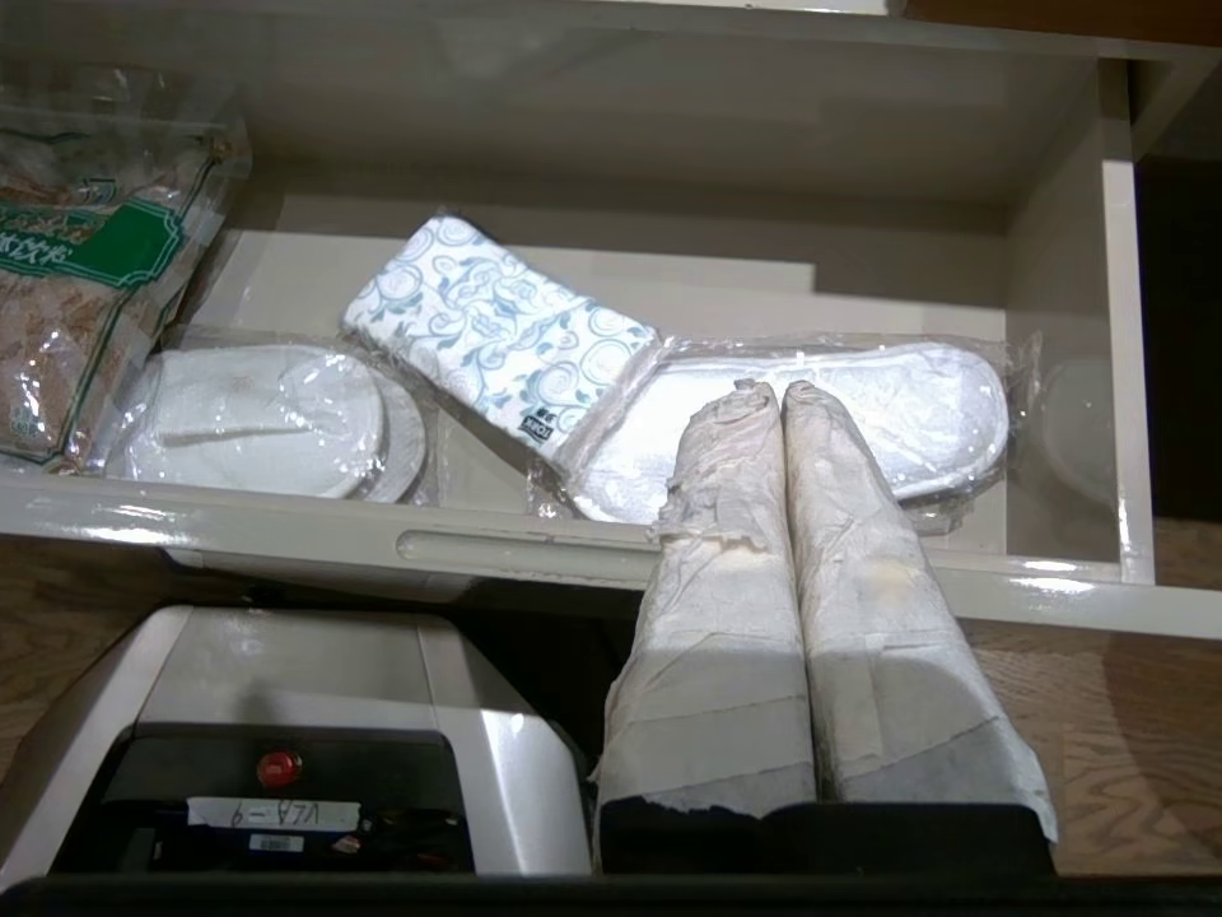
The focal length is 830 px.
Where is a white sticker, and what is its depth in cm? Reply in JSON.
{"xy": [213, 810], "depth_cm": 60.4}
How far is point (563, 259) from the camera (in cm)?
56.0
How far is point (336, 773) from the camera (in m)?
0.609
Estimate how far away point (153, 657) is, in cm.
62.9
